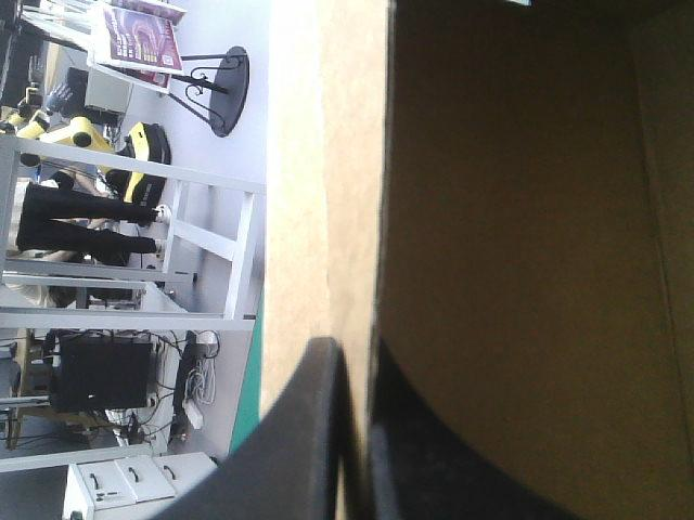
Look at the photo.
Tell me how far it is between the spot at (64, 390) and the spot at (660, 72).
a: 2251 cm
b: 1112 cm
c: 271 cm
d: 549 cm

c: 271 cm

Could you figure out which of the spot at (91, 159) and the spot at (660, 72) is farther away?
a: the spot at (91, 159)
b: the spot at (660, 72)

a: the spot at (91, 159)

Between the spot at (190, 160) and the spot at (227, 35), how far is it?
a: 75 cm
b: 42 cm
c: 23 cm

a: 75 cm

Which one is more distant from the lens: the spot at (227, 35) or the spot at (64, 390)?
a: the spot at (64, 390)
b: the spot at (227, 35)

b: the spot at (227, 35)

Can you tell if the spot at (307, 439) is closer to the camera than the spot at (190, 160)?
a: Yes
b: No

a: Yes

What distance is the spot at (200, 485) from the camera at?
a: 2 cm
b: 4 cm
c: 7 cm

c: 7 cm

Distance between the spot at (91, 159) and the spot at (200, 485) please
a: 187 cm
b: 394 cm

a: 187 cm

